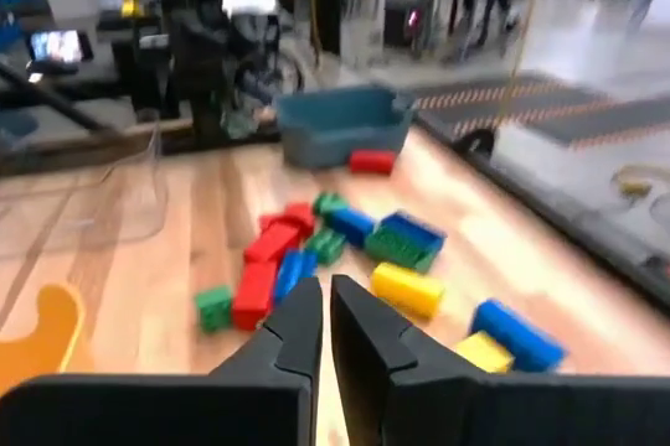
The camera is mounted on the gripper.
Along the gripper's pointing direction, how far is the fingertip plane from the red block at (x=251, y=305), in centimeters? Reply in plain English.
It's 20.5 centimeters.

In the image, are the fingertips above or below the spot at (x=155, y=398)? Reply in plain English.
The fingertips appear above the spot at (x=155, y=398) in the image.

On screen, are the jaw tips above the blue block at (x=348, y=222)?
No.

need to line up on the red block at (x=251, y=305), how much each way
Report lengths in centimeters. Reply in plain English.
Move 3.8 centimeters to the left and 13.1 centimeters down to align with the red block at (x=251, y=305).

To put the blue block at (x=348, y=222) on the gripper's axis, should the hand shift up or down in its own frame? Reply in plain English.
In gripper coordinates, pointing straight at the blue block at (x=348, y=222) requires the gripper to move down.

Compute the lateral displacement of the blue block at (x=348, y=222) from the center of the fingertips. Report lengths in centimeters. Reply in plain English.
6.0 centimeters to the right to line up with the blue block at (x=348, y=222).

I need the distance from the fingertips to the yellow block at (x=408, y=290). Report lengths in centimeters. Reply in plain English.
My estimate: 27.1 centimeters.

